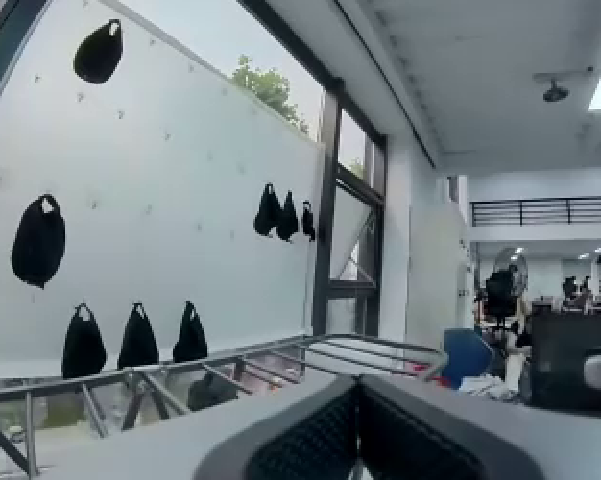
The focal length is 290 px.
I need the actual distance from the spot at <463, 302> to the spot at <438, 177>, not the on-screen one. 1.84 metres
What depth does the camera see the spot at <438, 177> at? 3.47 metres
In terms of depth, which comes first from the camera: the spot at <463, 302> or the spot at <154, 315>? The spot at <154, 315>
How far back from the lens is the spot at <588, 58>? 1.28 metres
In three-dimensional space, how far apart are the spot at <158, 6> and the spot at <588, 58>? 2.75 metres
